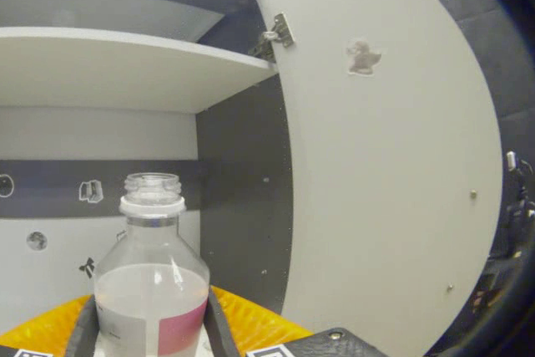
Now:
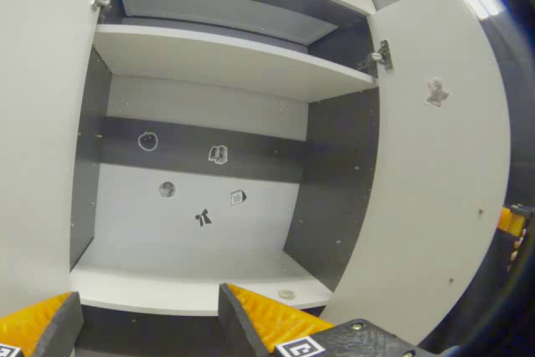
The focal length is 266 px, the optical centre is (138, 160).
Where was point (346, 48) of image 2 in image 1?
[235, 38]
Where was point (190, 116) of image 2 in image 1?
[48, 147]
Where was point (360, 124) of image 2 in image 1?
[261, 126]
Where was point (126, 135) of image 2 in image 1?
out of view
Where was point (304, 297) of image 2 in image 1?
hidden
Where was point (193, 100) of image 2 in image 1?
[50, 128]
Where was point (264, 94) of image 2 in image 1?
[138, 111]
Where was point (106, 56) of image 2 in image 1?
out of view
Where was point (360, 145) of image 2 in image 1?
[271, 152]
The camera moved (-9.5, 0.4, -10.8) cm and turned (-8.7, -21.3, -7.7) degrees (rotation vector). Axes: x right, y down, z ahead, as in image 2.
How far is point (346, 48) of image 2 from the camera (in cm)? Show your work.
In image 1: (235, 38)
Lens distortion: too large to triangulate
Depth ≈ 39.0 cm
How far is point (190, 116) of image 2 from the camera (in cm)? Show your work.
In image 1: (48, 147)
Lens distortion: too large to triangulate
Depth ≈ 60.5 cm
